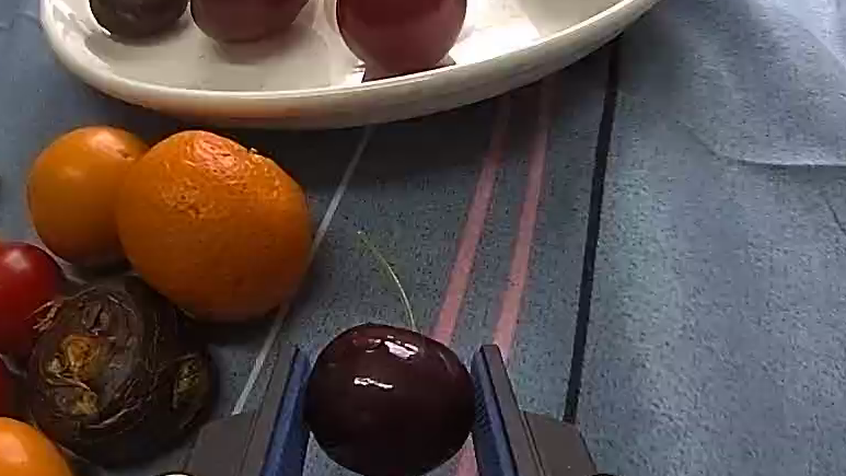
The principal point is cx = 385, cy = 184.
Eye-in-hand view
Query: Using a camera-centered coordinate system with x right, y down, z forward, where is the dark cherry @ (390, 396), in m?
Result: (0.000, 0.034, 0.110)
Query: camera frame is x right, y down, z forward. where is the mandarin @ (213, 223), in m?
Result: (-0.037, 0.006, 0.136)
